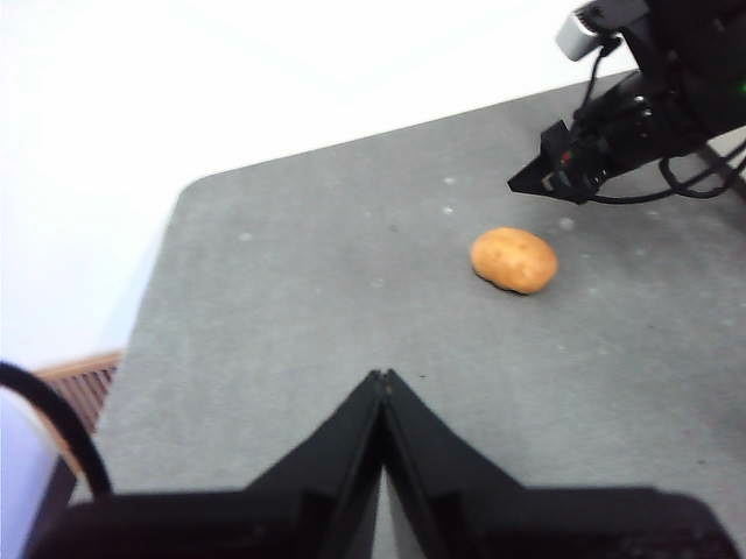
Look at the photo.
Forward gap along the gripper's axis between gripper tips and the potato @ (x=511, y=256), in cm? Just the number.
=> 39.9
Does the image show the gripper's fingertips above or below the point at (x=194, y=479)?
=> above
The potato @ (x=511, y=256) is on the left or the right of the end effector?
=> right
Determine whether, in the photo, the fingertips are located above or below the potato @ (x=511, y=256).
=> below
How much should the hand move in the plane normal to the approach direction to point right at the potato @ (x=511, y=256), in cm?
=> right by 12.8 / down by 9.2
